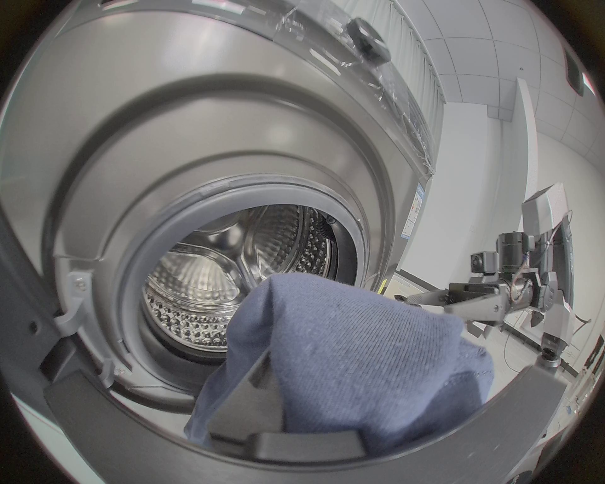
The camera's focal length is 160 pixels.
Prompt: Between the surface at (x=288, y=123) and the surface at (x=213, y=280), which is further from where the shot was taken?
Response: the surface at (x=213, y=280)

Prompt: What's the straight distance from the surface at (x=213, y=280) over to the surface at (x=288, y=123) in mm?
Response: 437mm

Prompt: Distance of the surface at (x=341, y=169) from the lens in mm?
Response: 163mm

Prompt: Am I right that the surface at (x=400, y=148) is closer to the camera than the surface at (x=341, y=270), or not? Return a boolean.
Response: true

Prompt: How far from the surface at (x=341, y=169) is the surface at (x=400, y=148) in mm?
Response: 117mm

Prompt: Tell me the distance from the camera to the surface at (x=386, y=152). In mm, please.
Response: 179mm

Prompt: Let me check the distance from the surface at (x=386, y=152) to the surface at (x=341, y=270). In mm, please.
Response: 194mm

